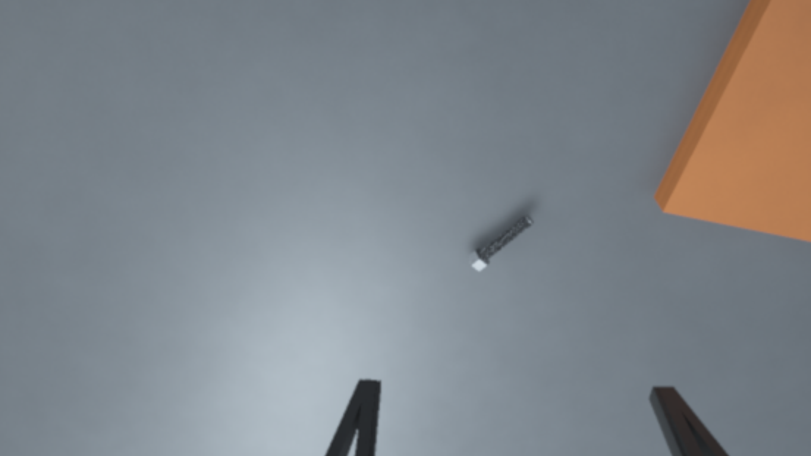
> How far is the tile from my fingertips? (in millimetres)
109 mm.
> How far is the bolt from my fingertips? (in millimetres)
58 mm.
> How far is the point at x=580, y=2 from my fingertips? (in millimetres)
101 mm.
